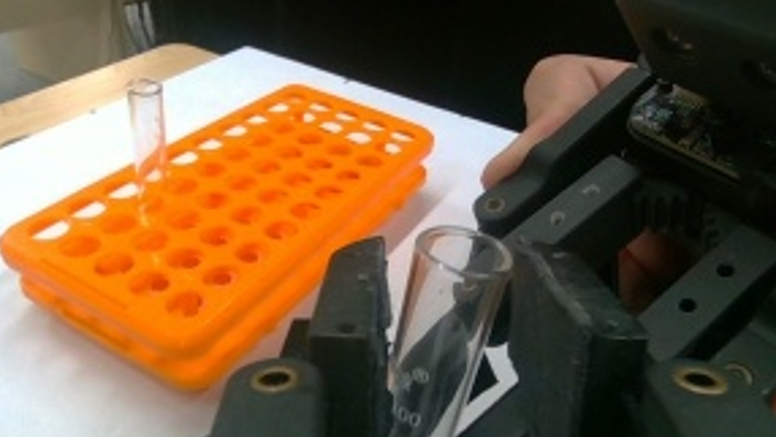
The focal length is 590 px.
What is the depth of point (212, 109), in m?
0.500
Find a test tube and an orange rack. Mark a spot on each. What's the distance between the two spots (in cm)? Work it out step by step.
Test tube: at (145, 90), depth ≈ 26.3 cm
Orange rack: at (172, 264), depth ≈ 28.2 cm
Offset in the image plane ≈ 7.8 cm
Depth offset = 28.2 − 26.3 = 1.9 cm
Total distance = √(offset in the image plane² + depth offset²) = √(7.8² + 1.9²) = 8.0 cm
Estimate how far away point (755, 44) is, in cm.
8.7
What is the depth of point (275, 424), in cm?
6.5
